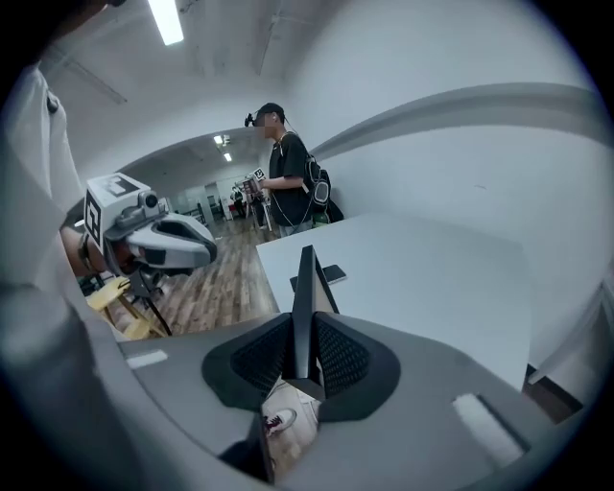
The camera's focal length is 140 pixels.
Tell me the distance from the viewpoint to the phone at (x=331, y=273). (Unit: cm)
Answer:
Roughly 44.7 centimeters from the viewpoint.
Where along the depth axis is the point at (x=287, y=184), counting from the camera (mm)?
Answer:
That's 908 millimeters.
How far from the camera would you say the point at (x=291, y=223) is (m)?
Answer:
I'd estimate 1.090 meters.
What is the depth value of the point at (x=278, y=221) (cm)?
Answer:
That's 112.3 centimeters.
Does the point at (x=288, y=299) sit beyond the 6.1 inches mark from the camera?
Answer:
yes
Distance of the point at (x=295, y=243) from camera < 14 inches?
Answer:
no
